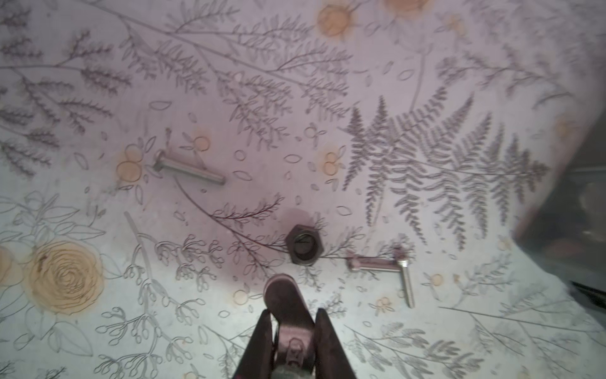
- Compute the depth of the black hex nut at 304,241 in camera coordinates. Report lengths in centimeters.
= 12.8
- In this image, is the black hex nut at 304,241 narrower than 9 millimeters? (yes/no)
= No.
